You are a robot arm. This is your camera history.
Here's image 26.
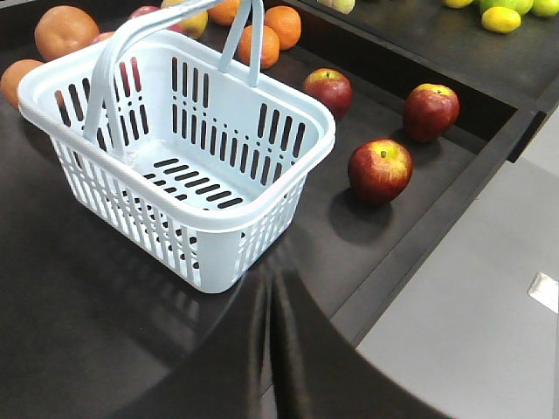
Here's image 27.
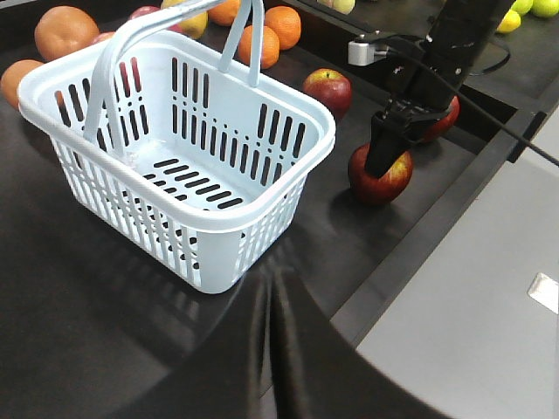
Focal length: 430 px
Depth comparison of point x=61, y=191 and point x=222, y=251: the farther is point x=61, y=191.
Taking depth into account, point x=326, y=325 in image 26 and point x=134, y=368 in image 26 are 34.7 cm apart.
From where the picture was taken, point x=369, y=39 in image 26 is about 72.8 cm away.
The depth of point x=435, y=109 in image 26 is 60.9 cm.
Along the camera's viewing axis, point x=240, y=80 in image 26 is 46.7 cm out.
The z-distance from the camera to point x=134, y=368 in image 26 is 38.4 cm.
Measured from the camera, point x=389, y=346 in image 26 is 105.6 cm away.
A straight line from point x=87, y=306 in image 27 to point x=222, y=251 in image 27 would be 15.5 cm long.
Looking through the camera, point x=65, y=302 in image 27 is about 41.8 cm away.
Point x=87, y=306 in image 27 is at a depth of 41.8 cm.
